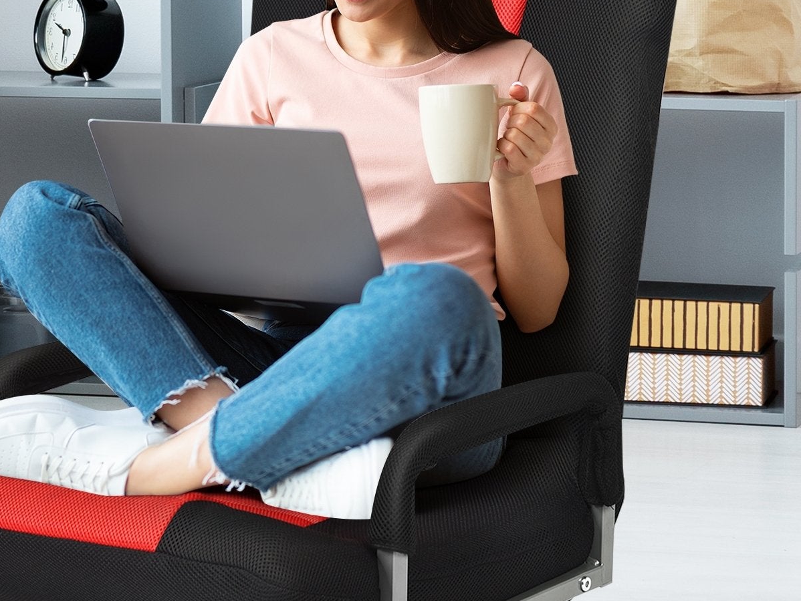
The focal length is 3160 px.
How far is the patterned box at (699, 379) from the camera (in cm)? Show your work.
Edges: (626, 375), (774, 375)
Physical size ≈ 26.4 cm
Size in pixels = 774 − 626 = 148 px
Depth = focal length × physical size / size in pixels = 3160 × 26.4 / 148 = 563.7 cm
